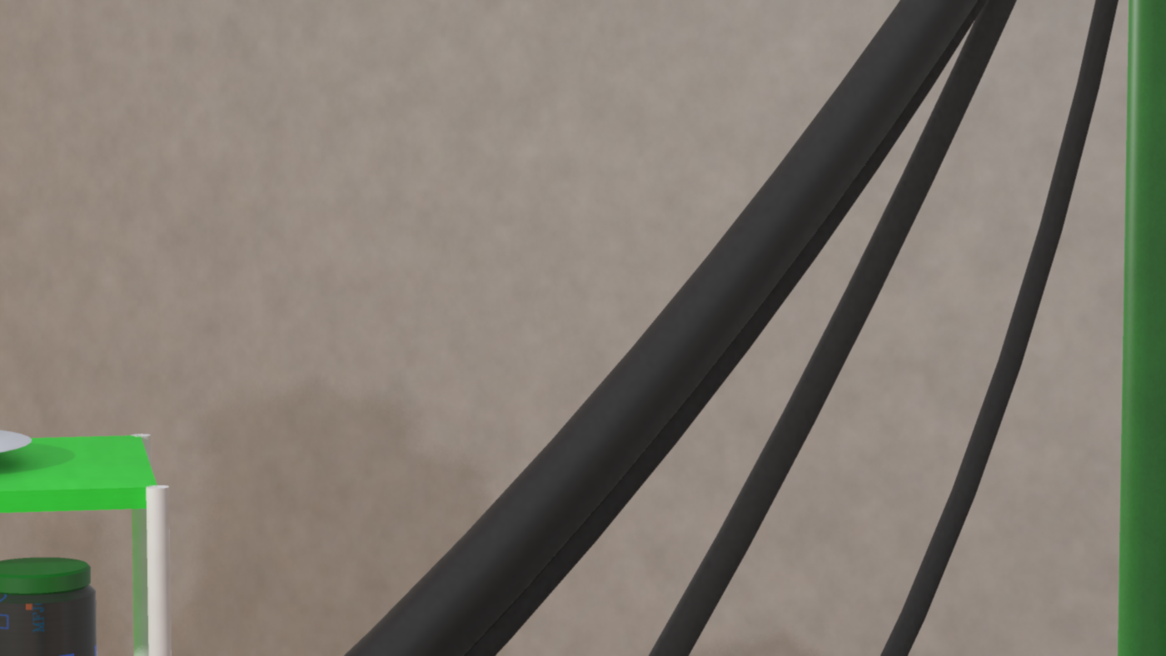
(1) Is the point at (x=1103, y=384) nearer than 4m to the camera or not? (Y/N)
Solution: Y
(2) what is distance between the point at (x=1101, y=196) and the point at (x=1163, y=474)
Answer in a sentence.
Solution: The point at (x=1163, y=474) lies at a distance from the point at (x=1101, y=196) of about 2.76m.
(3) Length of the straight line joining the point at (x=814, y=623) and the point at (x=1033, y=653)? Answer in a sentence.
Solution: The distance from the point at (x=814, y=623) to the point at (x=1033, y=653) is 0.30m.
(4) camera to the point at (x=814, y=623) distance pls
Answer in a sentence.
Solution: The point at (x=814, y=623) is at a depth of 3.60m.
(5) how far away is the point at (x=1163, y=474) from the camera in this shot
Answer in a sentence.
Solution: The depth of the point at (x=1163, y=474) is 0.63m.
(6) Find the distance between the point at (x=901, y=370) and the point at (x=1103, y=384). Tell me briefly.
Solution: Straight-line distance, the point at (x=901, y=370) to the point at (x=1103, y=384): 0.26m.
